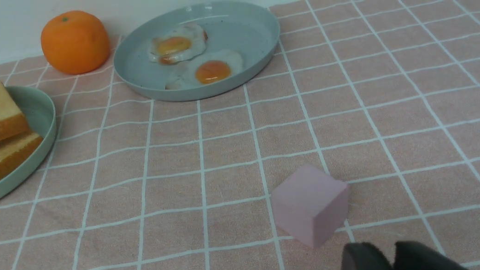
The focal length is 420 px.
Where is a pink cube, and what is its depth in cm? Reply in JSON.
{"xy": [310, 204], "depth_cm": 25.2}
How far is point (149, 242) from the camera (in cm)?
30.0
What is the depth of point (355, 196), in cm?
29.3
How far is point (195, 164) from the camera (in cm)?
34.8
